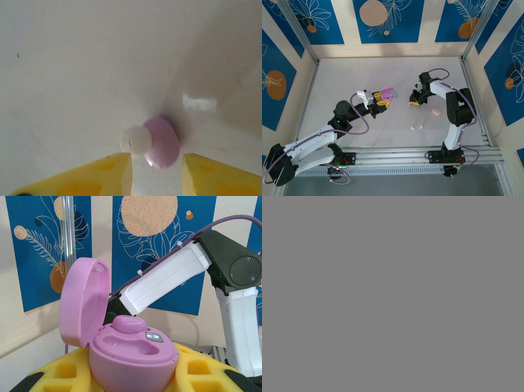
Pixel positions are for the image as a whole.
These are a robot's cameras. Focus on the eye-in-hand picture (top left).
1. How far does the camera sit from the glossy lilac earbud at (160, 141)?
~10.5 centimeters
